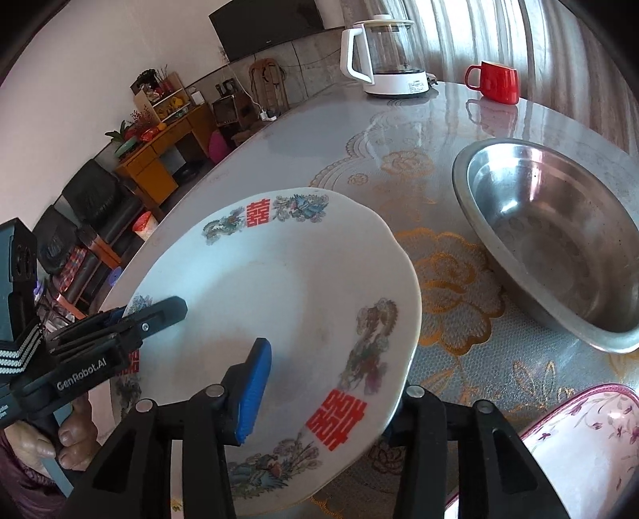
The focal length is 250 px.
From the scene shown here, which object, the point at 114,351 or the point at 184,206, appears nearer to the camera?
the point at 114,351

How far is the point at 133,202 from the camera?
1734 mm

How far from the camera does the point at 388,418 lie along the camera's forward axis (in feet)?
0.216

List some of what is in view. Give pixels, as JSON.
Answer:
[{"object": "steel bowl", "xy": [559, 239]}]

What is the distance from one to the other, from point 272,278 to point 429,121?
1.014 ft

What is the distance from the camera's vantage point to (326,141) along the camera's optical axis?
0.929 feet

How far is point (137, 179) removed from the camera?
1.725 metres

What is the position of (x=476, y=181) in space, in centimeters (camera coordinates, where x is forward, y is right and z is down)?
(12.0, 10.1, -6.1)

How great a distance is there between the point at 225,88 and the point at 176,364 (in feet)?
8.589

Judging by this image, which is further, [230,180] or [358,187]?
[230,180]

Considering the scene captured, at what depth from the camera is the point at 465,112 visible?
0.876 ft

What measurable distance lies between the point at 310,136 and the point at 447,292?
28.6 centimetres

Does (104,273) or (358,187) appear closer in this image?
(358,187)

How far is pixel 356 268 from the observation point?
0.123 m

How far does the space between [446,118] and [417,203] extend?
0.717ft

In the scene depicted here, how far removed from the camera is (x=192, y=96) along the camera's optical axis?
1.922 m

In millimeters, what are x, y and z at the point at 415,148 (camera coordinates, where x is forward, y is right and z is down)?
(226, 112, -143)

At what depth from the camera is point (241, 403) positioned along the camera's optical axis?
0.073 metres
